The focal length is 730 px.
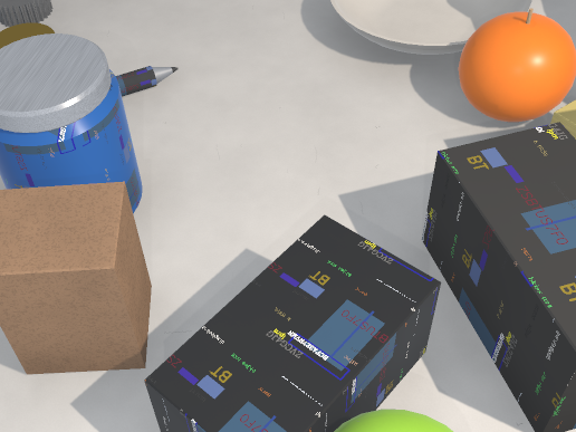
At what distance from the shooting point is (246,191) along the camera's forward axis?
0.49 metres

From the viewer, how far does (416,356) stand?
392 millimetres

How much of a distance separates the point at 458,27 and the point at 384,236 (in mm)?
235

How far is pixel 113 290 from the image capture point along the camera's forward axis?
0.34 meters

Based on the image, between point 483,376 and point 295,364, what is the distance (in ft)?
0.40

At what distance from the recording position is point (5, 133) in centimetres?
39.4

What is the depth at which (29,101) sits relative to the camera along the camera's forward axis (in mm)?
387

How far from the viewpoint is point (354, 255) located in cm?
36.8

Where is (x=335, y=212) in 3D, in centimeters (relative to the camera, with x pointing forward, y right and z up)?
(47.5, 3.0, 0.2)

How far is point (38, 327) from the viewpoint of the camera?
1.187 ft

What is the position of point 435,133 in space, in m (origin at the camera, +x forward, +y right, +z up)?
(0.525, 0.104, 0.058)

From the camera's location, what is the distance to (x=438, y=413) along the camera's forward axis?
378mm

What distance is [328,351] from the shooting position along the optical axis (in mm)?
330

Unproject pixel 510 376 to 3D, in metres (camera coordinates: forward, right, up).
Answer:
(0.382, 0.114, -0.082)
